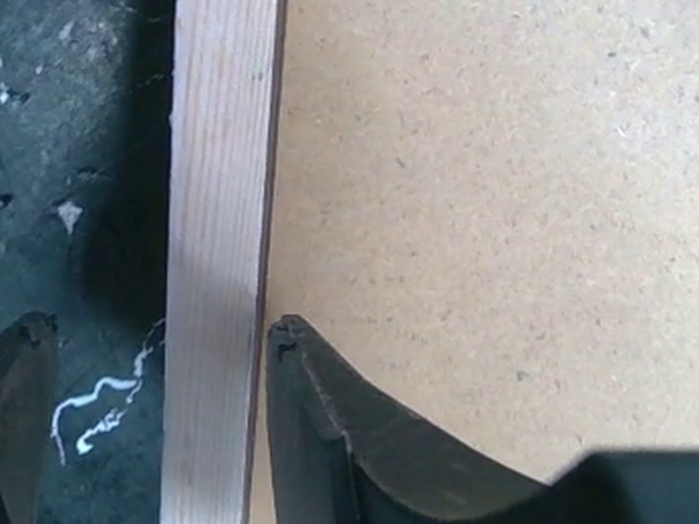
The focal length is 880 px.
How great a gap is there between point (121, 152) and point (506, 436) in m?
0.092

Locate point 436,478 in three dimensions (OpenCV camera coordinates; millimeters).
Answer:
(7, 19, 80)

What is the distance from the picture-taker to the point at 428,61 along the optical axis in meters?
0.148

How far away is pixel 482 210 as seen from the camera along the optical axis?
0.159m

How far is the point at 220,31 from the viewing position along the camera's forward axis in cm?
13.9

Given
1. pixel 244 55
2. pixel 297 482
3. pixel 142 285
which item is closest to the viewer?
pixel 297 482

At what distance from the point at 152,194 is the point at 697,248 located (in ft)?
0.320

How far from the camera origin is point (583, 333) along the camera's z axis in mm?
170

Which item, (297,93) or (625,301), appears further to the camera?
(625,301)

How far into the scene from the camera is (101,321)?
0.555ft

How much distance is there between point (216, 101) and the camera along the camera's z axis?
14.3 centimetres

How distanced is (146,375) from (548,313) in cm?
7.8

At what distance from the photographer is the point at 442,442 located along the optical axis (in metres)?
0.093

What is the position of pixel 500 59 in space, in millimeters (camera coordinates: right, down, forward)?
(24, -33, 148)

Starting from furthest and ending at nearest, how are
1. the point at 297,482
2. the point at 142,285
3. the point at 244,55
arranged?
1. the point at 142,285
2. the point at 244,55
3. the point at 297,482

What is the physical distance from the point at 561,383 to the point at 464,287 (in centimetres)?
2.8

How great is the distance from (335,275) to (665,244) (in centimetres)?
5.8

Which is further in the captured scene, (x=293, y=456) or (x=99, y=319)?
(x=99, y=319)

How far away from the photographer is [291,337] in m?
0.129

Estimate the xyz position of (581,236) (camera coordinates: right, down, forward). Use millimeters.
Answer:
(40, -5, 162)

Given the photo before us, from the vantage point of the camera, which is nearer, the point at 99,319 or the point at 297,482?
the point at 297,482

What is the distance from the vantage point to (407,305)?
0.545ft
